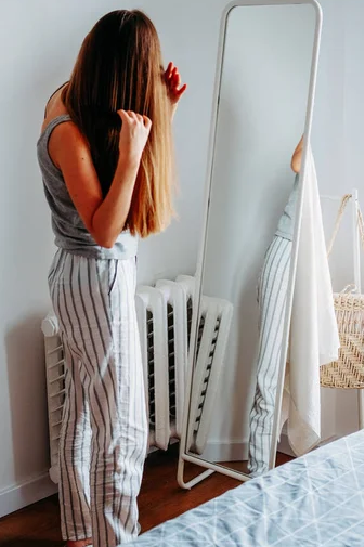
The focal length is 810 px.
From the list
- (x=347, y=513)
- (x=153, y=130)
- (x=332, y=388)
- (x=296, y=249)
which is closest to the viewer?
(x=347, y=513)

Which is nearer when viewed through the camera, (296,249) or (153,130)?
(153,130)

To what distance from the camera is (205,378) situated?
2.59 meters

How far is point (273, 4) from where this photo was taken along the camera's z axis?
2.34 metres

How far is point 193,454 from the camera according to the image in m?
2.64

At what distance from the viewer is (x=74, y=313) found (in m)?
2.02

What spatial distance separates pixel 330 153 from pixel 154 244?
2.28ft

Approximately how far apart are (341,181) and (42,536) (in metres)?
1.52

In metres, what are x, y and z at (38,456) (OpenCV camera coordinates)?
(-0.44, 0.56, 2.50)

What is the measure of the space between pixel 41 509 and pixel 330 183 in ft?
4.76

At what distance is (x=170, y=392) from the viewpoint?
278 cm

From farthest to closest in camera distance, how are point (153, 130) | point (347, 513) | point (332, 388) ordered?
point (332, 388) → point (153, 130) → point (347, 513)

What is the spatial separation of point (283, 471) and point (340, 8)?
1.79m

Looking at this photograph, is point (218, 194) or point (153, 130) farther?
point (218, 194)

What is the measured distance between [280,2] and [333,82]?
54 centimetres

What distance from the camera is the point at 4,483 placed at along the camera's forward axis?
2.41m

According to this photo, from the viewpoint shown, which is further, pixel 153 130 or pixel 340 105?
pixel 340 105

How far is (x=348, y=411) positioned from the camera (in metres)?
2.92

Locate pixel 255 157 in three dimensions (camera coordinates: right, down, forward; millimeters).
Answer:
(218, -346, 2406)

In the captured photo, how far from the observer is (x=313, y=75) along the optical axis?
2.29 metres

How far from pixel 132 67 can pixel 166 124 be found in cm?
18

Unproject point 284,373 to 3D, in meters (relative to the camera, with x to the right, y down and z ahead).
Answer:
(0.30, 0.30, 2.42)

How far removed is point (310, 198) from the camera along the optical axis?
238cm
